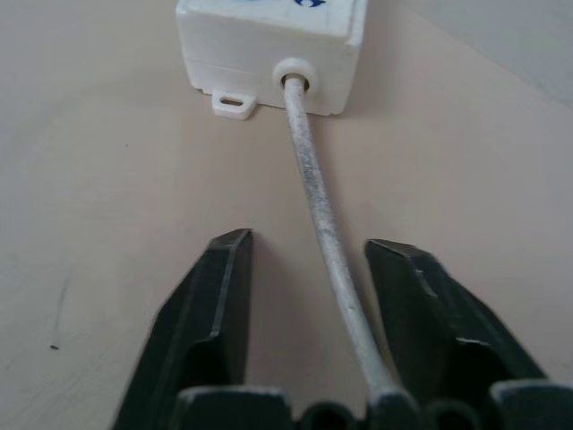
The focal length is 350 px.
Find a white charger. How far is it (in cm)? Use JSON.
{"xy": [242, 45], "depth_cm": 10.4}
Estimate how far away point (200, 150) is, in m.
0.118
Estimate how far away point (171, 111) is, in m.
0.124
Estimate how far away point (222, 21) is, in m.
0.099
